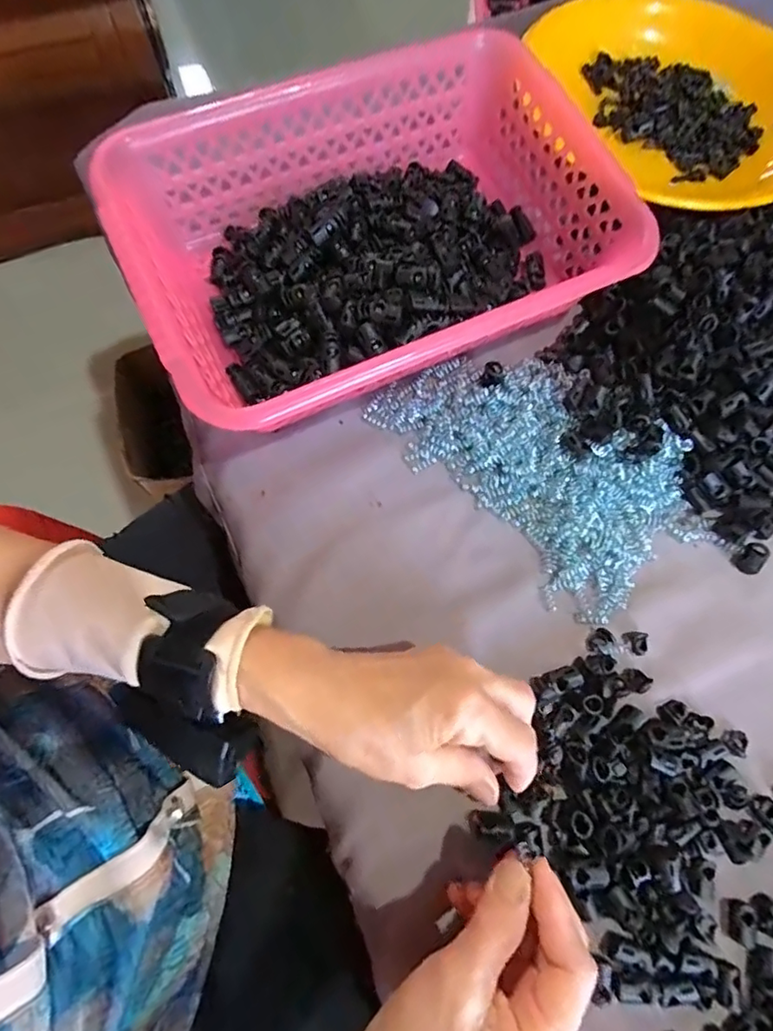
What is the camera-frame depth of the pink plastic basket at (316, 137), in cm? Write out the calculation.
Edge pixels: (135, 303), (586, 119)
Physical size across the view: about 32.3 cm
Size in the image = sqrt((586 - 135)^2 + (303 - 119)^2) = 487 px
Focal length: about 540 px
Distance = focal length * physical size / size in the image = 540 * 32.3 / 487 = 35.8 cm
